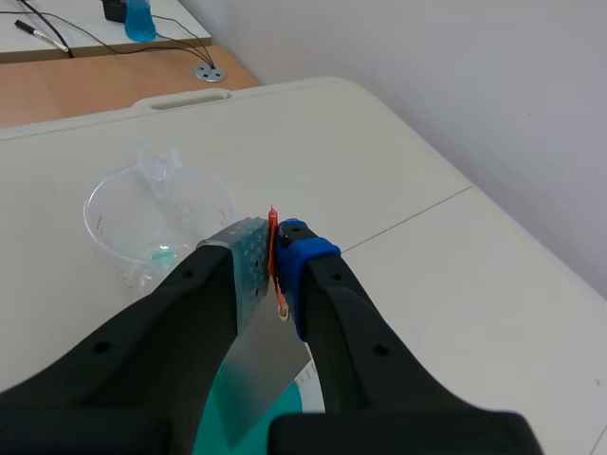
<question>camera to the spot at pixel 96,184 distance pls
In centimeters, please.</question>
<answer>34.6 centimeters</answer>
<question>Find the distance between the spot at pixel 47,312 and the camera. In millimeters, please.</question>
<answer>267 millimeters</answer>
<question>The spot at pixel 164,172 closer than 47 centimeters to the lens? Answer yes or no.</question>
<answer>yes</answer>
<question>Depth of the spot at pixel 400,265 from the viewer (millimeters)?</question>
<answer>381 millimeters</answer>
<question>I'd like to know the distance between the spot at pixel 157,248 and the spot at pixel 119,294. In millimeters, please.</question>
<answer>50 millimeters</answer>
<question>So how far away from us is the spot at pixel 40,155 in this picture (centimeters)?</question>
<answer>34.8 centimeters</answer>
